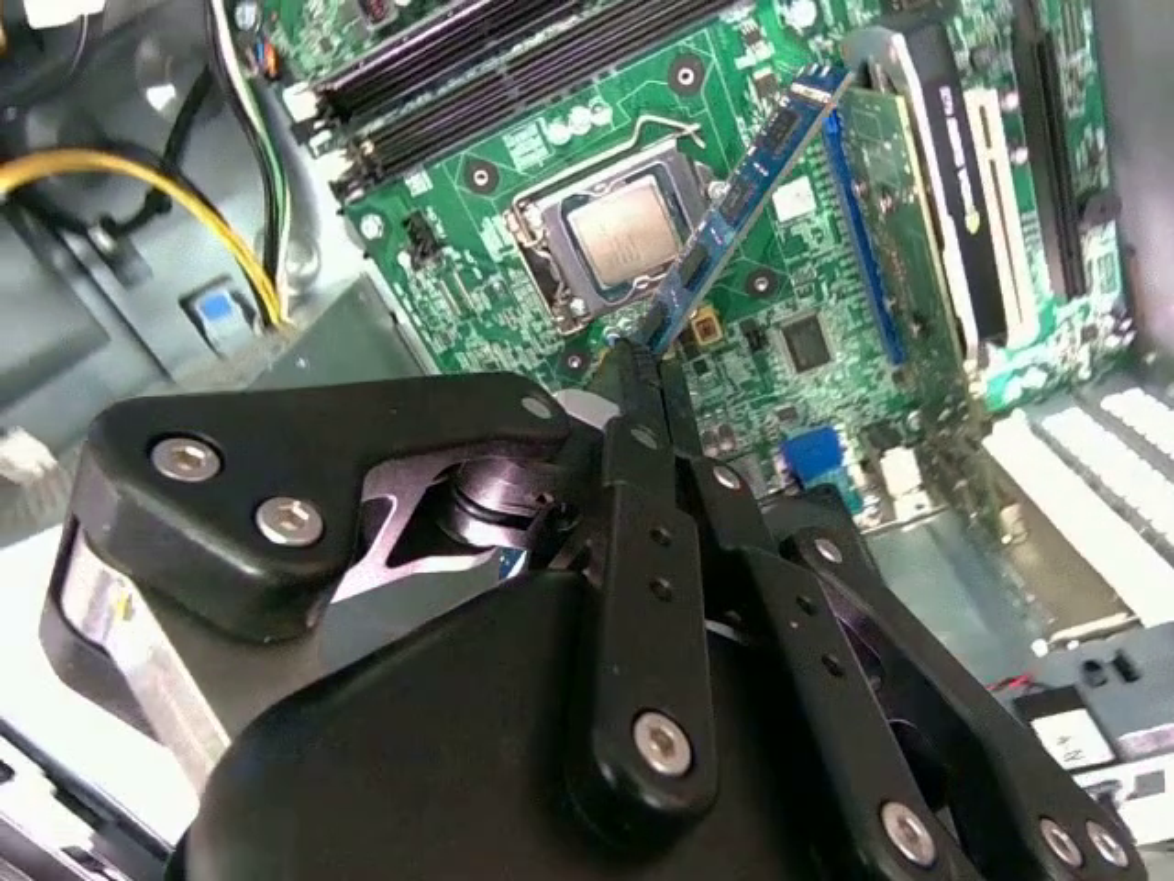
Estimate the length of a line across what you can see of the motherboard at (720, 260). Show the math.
Actual size ~ 26.7 cm
Opposite edges: (373, 260), (1119, 260)
Size in pixels = 1119 - 373 = 746 px
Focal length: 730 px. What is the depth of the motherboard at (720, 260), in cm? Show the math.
Distance = focal length * actual size / size in pixels = 730 * 26.7 / 746 = 26.1 cm
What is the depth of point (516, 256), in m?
0.262
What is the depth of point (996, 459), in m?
0.270
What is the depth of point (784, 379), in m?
0.282
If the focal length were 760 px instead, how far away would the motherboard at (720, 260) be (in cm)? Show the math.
Distance = focal length * actual size / size in pixels = 760 * 26.7 / 746 = 27.2 cm
